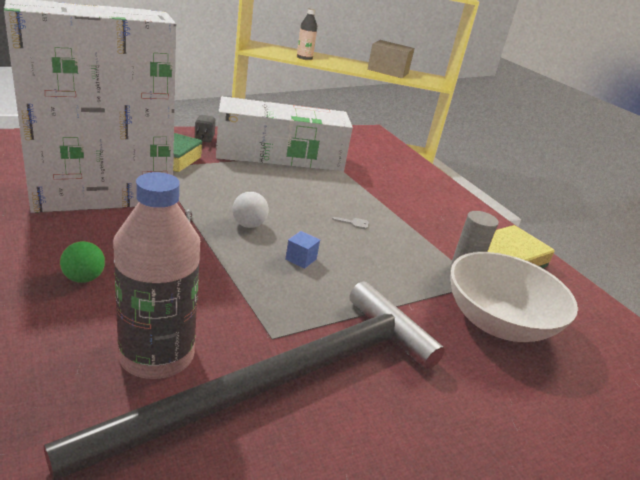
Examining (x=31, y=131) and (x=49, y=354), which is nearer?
(x=49, y=354)

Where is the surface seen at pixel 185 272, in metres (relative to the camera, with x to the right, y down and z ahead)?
(-0.101, 0.024, 0.412)

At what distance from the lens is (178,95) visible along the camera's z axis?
10.785 feet

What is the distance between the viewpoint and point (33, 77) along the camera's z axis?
55.9 centimetres

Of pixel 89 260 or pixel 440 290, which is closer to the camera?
pixel 89 260

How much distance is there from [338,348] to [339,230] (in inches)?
9.77

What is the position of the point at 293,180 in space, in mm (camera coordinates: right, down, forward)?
(-39, -89, 814)

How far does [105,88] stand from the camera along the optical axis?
0.592 metres

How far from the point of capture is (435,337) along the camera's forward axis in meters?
0.557

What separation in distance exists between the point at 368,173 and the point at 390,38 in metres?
3.626

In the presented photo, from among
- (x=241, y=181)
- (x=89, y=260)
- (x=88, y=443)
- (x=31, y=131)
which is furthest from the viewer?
(x=241, y=181)

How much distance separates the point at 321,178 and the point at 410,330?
0.375 metres

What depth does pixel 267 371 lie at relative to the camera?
445mm

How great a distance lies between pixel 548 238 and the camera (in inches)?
98.77

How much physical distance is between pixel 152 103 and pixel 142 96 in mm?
13

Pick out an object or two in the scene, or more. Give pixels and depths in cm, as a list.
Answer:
- cylinder (476,234): 62.9 cm
- box (91,100): 59.3 cm

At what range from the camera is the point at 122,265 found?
401mm

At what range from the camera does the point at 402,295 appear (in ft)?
1.993
